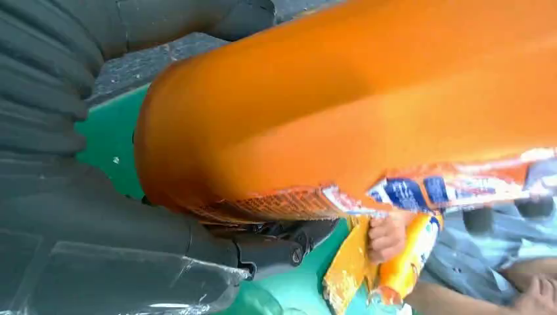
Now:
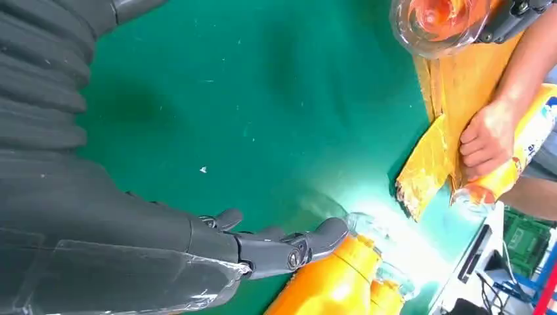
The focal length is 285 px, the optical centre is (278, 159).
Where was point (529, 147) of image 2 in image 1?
[421, 256]
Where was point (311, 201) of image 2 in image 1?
[254, 296]
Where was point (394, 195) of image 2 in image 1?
[321, 293]
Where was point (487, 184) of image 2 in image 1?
[394, 286]
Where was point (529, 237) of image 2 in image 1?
out of view
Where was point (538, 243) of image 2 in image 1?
out of view
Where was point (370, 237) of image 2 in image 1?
out of view
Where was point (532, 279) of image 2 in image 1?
out of view
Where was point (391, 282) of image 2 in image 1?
out of view
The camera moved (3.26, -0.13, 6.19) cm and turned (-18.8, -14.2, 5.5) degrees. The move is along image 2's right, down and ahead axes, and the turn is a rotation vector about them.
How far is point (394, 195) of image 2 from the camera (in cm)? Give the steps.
Same point in image 1: (321, 293)
Lens distortion: small
With the camera's turn undone = (321, 293) rotated by (18.8, 14.2, -5.5) degrees = (399, 188)
Shift in y = 188 - 195 = -7 px, too small to triangulate
Depth by eye ≈ 38.6 cm
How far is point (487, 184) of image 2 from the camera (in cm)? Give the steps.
Same point in image 1: (394, 286)
Lens distortion: small
With the camera's turn undone = (394, 286) rotated by (18.8, 14.2, -5.5) degrees = (481, 179)
Shift in x = 481 - 487 = -6 px, too small to triangulate
Depth by eye ≈ 45.6 cm
